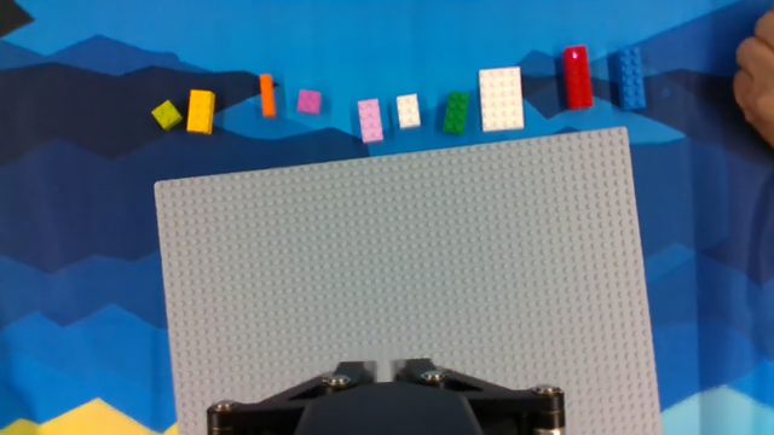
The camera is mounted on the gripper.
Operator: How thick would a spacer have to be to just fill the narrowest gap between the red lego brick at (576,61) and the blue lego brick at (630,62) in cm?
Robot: 1.8
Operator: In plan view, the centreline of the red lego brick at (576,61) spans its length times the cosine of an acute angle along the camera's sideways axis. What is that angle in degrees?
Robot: 82
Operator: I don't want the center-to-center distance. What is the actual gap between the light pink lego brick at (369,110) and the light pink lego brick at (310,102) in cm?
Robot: 2.6
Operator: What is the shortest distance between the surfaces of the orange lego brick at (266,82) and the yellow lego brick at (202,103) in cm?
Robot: 3.1
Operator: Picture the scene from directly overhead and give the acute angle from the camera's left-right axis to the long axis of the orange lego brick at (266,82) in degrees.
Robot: 83
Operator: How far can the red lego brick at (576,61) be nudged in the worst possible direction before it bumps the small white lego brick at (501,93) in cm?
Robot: 2.8
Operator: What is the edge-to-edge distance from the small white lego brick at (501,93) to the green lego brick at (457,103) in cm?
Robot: 0.8
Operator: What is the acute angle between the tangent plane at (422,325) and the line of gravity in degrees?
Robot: 89
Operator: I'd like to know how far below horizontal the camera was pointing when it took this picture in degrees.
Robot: 87
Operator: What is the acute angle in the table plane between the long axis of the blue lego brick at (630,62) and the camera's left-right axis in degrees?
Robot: 88
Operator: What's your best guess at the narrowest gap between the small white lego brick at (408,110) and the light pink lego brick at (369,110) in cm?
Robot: 1.1
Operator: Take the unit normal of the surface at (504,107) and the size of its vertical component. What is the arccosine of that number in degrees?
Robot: 3
